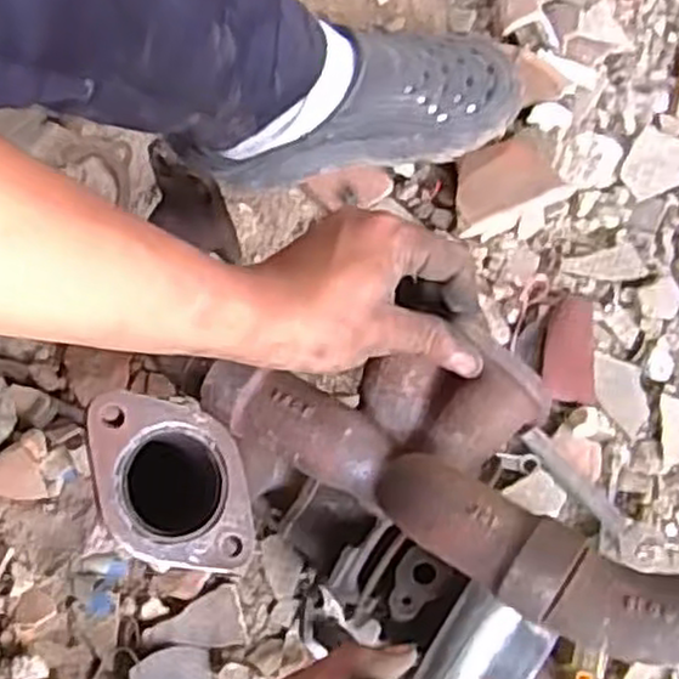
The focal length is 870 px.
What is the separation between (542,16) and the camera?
2.492 feet

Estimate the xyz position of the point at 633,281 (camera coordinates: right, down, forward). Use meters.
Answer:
(0.225, -0.043, 0.690)

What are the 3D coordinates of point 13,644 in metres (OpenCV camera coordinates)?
(-0.232, 0.217, 0.591)

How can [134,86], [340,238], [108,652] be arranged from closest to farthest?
[340,238]
[134,86]
[108,652]

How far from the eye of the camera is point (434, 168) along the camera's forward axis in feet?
2.356

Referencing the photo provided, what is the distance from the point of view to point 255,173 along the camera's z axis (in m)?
0.675

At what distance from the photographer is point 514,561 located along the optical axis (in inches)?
16.16

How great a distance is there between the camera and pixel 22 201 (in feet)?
1.022

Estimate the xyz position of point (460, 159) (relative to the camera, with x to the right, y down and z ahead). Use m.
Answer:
(0.096, -0.142, 0.725)

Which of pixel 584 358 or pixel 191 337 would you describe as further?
pixel 584 358

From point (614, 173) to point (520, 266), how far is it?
0.362 feet

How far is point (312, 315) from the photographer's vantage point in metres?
0.402

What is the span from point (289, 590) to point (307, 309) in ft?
0.934

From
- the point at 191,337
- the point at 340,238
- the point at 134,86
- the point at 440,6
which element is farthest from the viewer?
the point at 440,6

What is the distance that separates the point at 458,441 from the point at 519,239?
0.964 feet

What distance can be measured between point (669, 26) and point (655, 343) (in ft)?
0.908

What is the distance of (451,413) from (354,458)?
2.23 inches

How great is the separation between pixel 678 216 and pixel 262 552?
1.361ft

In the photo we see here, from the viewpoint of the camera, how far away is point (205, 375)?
476mm

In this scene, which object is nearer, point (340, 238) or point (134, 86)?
point (340, 238)

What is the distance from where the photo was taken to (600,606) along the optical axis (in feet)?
1.303

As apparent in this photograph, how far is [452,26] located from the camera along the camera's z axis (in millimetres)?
783

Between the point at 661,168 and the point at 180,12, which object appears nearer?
the point at 180,12
